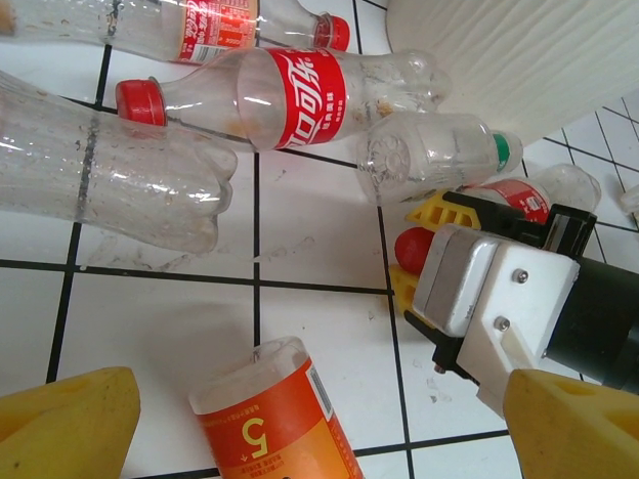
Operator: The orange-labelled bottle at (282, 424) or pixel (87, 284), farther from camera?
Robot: Pixel (87, 284).
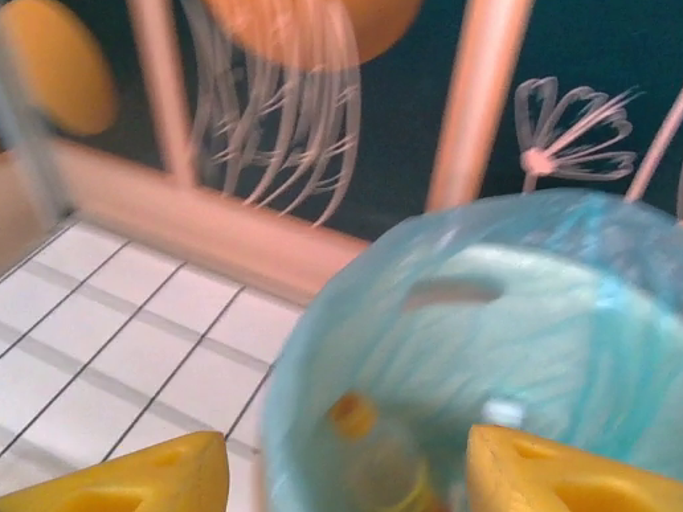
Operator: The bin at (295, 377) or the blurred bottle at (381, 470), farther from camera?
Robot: The blurred bottle.
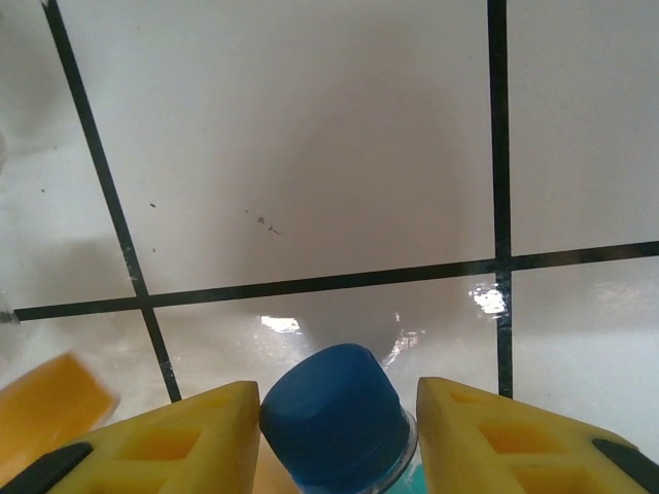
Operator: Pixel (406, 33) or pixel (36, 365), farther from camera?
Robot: Pixel (36, 365).
